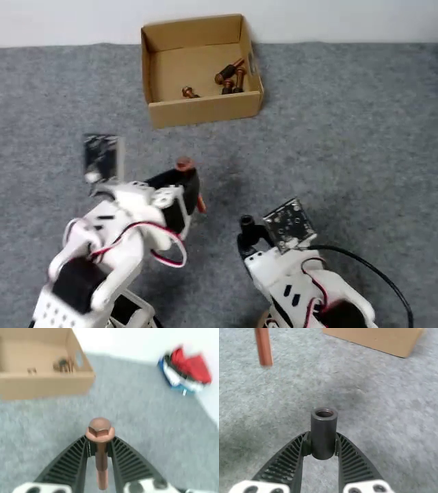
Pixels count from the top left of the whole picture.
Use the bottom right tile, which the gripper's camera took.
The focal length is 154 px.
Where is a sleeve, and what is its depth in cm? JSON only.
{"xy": [324, 428], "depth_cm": 11.1}
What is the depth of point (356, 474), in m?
0.086
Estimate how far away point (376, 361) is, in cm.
31.0
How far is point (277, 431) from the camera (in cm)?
24.0
